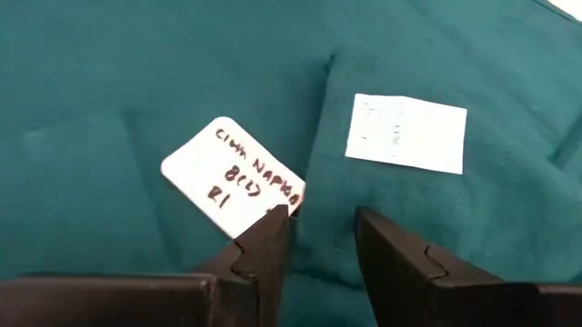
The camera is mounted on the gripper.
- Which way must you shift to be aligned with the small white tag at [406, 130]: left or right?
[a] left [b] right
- b
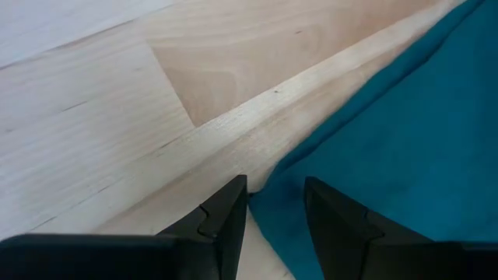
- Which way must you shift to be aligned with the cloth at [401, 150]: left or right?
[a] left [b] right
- b
